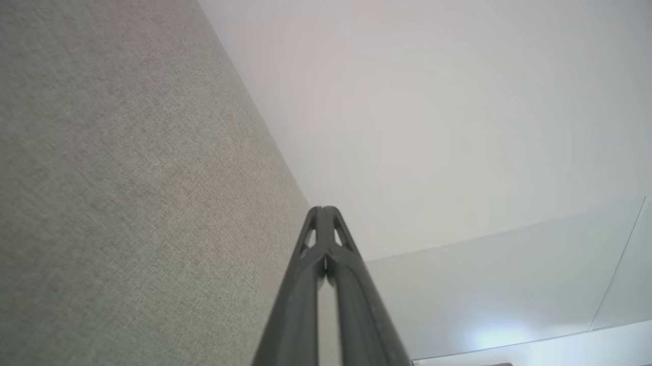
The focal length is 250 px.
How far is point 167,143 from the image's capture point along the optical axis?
0.656 ft

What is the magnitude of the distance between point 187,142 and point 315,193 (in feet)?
1.691

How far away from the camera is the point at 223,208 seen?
23.7cm

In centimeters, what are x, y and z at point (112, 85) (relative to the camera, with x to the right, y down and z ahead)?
(-14.9, -6.3, 17.0)

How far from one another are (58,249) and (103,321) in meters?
0.046

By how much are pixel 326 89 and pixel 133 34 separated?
39.3 centimetres

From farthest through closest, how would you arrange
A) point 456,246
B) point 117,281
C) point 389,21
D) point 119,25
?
1. point 456,246
2. point 389,21
3. point 119,25
4. point 117,281

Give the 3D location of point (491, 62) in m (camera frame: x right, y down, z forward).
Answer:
(0.308, -0.209, 0.455)

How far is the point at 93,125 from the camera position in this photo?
150 mm

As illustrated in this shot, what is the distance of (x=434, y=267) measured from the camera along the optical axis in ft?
2.809

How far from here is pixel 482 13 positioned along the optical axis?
1.349ft

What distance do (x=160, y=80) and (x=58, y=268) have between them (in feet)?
0.530

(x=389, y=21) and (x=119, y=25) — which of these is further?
(x=389, y=21)

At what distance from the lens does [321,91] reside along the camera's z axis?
556 millimetres

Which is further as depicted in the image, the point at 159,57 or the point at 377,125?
the point at 377,125

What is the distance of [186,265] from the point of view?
18.4cm

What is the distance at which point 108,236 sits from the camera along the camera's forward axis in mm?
142

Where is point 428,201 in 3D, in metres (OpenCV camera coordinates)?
(0.286, 0.075, 0.696)

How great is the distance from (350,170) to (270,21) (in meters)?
0.383

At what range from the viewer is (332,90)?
553 mm

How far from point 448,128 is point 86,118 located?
603 mm

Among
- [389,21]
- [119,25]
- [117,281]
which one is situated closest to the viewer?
[117,281]
